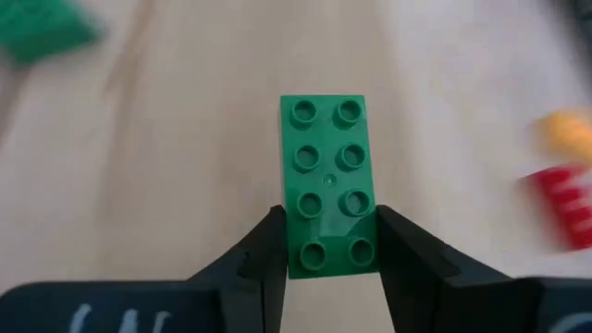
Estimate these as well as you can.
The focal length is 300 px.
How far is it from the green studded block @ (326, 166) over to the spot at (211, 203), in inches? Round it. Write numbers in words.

three inches

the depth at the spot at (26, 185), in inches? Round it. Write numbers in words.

five inches

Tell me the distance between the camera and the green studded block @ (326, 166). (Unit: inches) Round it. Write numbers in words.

four inches

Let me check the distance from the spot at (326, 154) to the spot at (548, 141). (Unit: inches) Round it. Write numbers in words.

eleven inches

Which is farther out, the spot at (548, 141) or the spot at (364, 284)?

the spot at (548, 141)

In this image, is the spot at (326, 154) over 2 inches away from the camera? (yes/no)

yes

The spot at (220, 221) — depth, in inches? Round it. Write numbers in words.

six inches

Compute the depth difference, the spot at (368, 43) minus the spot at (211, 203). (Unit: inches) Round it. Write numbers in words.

four inches

